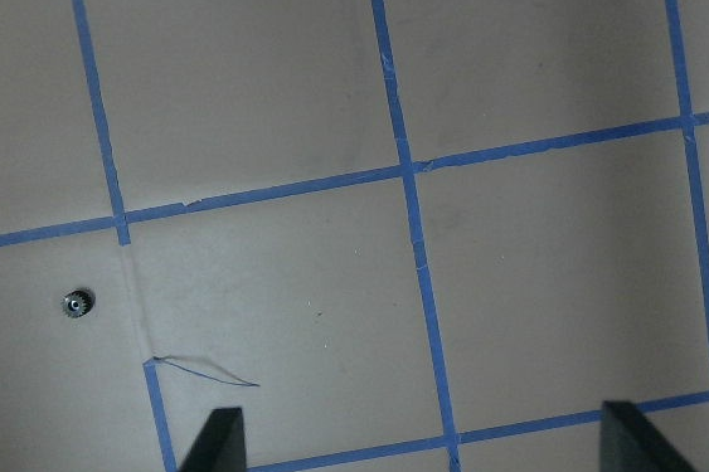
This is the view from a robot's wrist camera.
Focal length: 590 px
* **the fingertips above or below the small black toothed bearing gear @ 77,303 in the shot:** below
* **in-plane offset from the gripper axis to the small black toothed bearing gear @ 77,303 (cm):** left 26.7, down 6.3
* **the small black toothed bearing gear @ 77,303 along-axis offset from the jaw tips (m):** 0.334
